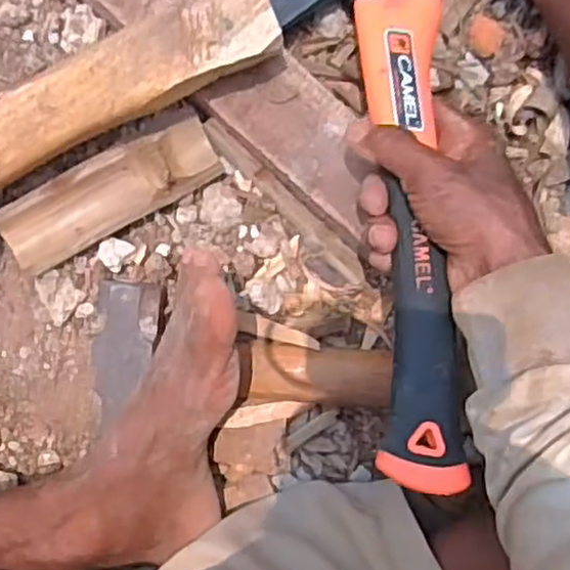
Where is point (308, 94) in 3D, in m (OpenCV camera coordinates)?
(0.014, -0.117, 0.463)

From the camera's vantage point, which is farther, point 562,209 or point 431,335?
point 562,209

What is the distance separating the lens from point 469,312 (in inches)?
14.94

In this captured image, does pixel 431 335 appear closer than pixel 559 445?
No

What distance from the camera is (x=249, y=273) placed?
49.9 centimetres

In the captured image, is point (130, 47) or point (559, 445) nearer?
point (559, 445)

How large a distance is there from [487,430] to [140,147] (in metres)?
0.275

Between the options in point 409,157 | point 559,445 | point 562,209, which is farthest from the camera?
point 562,209

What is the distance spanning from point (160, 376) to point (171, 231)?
12.4 cm

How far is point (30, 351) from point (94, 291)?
0.073 metres

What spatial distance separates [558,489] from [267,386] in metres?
0.202

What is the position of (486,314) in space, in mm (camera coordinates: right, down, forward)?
(102, 16, 372)

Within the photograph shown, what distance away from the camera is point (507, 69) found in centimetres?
48.9

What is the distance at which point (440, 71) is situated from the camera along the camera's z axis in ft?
1.605

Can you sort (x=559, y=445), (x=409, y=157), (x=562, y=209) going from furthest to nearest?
1. (x=562, y=209)
2. (x=409, y=157)
3. (x=559, y=445)

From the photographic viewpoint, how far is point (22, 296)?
510 mm

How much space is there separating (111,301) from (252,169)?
12.9 cm

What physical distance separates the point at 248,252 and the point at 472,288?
175 mm

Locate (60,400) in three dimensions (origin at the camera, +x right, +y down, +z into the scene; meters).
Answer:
(-0.168, 0.087, 0.522)

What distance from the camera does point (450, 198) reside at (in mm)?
375

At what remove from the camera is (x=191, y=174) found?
0.481m

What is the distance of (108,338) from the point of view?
0.474 meters

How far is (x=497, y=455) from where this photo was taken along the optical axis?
14.35 inches
